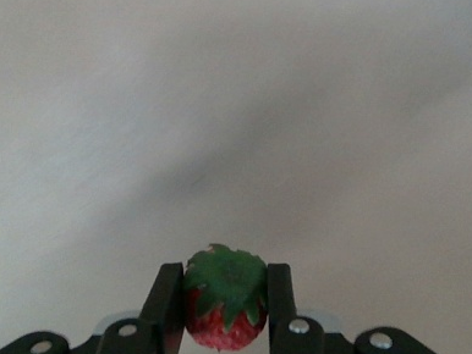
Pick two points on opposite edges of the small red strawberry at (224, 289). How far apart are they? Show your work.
True span ≈ 3.3 cm
Endpoints: (224, 245), (224, 349)
Span in pixels = 349 − 245 = 104 px
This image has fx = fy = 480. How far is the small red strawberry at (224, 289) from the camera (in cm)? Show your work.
Depth = focal length × true span / span in pixels = 480 × 3.3 / 104 = 15.2 cm
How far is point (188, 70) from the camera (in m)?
0.295
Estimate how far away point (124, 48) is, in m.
0.297
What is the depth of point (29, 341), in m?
0.108
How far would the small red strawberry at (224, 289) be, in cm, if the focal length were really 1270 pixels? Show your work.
Depth = focal length × true span / span in pixels = 1270 × 3.3 / 104 = 40.3 cm
